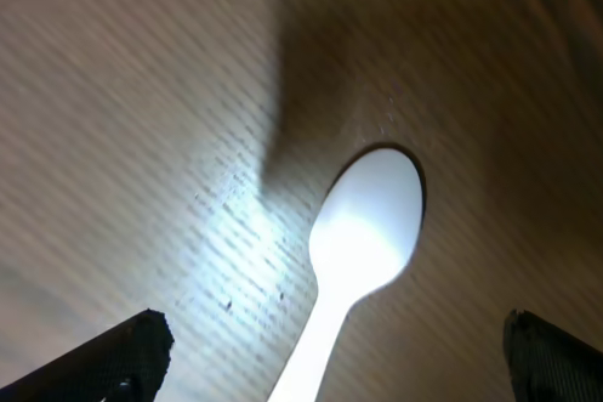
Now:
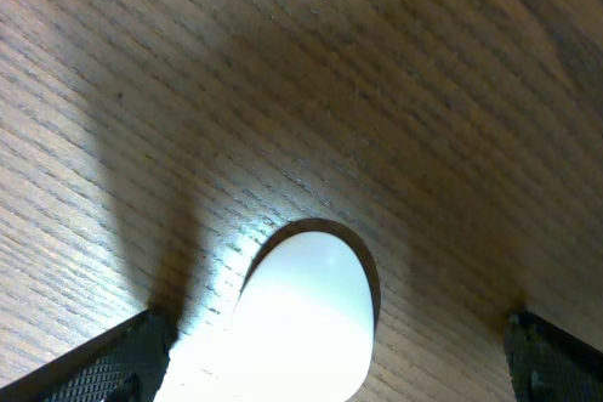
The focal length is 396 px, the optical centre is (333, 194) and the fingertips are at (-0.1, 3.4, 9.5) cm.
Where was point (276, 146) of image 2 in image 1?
[376, 88]
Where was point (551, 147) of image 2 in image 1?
[556, 112]
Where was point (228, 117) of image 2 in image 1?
[350, 63]
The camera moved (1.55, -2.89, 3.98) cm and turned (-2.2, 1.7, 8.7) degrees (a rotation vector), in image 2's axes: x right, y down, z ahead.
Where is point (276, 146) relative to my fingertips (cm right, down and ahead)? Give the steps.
Match in image 1: (376, 88)
Lens distortion: small
With the camera's turn undone = (376, 88) rotated by (2.2, -1.7, -8.7) degrees = (347, 67)
Parallax in y = 67 − 146 = -79 px
Pixels from centre = 67 − 194 = -127 px
Depth = (focal length × move down − pixels from centre × move ahead) ÷ parallax = (396 × (-2.89) − (-127) × 3.98) ÷ (-79) = (-1144.44 − (-505.46)) ÷ (-79) = -638.98 ÷ (-79) = 8.1 cm
Right of the camera = (x − centre x) × depth ÷ focal length = (276 − 333) × 8.1 ÷ 396 = -1.2 cm
Down from the camera = (y − centre y) × depth ÷ focal length = (146 − 194) × 8.1 ÷ 396 = -1.0 cm
Offset = (right, down, depth) − fingertips = (-1.2, -1.0, 8.1) − (-0.1, 3.4, 9.5) = (-1.1, -4.4, -1.4) cm
Between the fingers? no
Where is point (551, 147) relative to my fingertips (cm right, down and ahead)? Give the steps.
Match in image 1: (556, 112)
Lens distortion: small
With the camera's turn undone = (556, 112) rotated by (2.2, -1.7, -8.7) degrees = (527, 66)
Parallax in y = 66 − 147 = -81 px
Pixels from centre = 66 − 194 = -128 px
Depth = (focal length × move down − pixels from centre × move ahead) ÷ parallax = (396 × (-2.89) − (-128) × 3.98) ÷ (-81) = (-1144.44 − (-509.44)) ÷ (-81) = -635 ÷ (-81) = 7.8 cm
Right of the camera = (x − centre x) × depth ÷ focal length = (551 − 333) × 7.8 ÷ 396 = 4.3 cm
Down from the camera = (y − centre y) × depth ÷ focal length = (147 − 194) × 7.8 ÷ 396 = -0.9 cm
Offset = (right, down, depth) − fingertips = (4.3, -0.9, 7.8) − (-0.1, 3.4, 9.5) = (4.4, -4.3, -1.7) cm
Between the fingers? no
